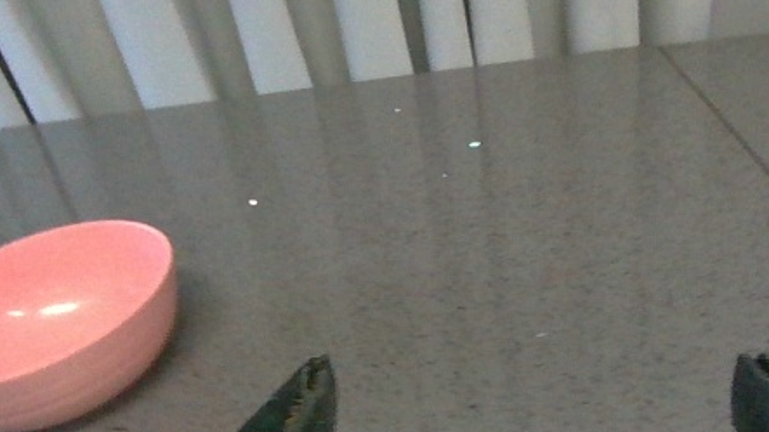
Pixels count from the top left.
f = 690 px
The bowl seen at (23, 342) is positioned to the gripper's left.
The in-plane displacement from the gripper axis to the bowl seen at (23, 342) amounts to 24.5 cm to the left and 17.9 cm down.
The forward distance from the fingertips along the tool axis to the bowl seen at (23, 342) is 21.4 cm.
